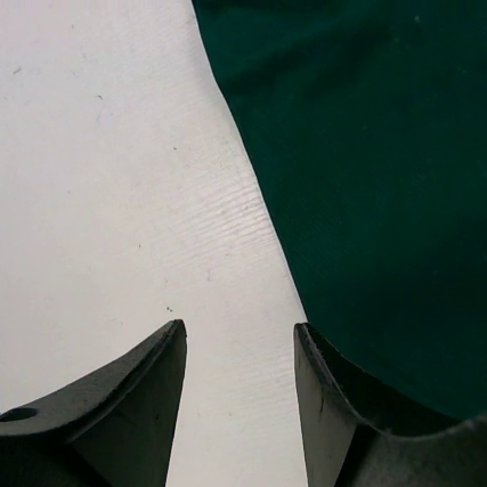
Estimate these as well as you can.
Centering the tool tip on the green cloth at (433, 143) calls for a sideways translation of 11.1 centimetres to the right.
